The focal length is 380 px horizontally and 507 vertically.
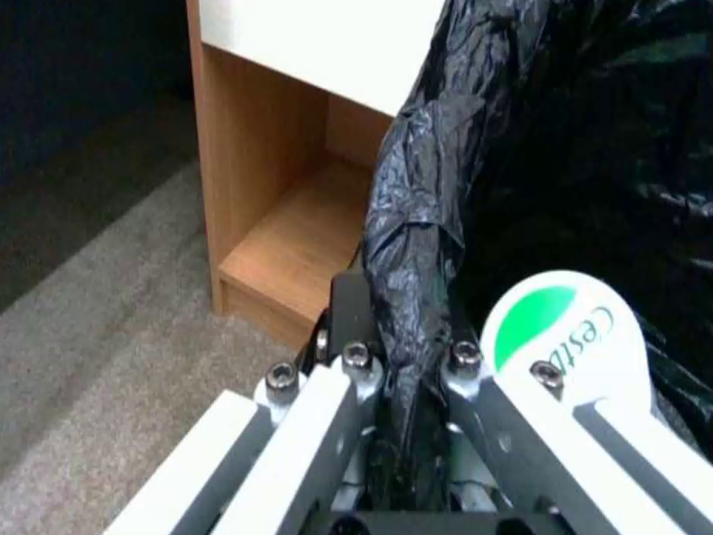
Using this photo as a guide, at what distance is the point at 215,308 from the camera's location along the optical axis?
523 millimetres

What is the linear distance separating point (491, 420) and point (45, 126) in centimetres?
44.6

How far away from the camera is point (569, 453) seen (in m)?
0.067

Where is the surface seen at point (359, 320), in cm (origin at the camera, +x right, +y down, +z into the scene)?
(0.1, 1.2, 10.9)

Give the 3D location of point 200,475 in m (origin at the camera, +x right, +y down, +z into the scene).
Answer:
(-0.028, 0.028, 0.068)

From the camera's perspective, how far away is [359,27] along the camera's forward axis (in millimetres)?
249

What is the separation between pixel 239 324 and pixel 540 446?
19.51 inches

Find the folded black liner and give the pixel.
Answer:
(414, 298)

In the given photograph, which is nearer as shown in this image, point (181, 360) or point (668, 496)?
point (668, 496)

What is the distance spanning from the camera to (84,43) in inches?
14.27

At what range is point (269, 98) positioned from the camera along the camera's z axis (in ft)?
1.576

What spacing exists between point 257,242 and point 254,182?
62 millimetres

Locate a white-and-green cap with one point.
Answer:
(564, 332)

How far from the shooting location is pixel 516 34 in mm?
110

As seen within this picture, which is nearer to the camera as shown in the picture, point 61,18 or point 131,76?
point 61,18

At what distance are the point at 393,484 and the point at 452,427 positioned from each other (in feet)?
0.061

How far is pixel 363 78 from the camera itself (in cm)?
26.3

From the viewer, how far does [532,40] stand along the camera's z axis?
11.4 centimetres

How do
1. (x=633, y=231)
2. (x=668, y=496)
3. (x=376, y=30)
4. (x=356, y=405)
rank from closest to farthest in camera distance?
(x=668, y=496) < (x=356, y=405) < (x=633, y=231) < (x=376, y=30)
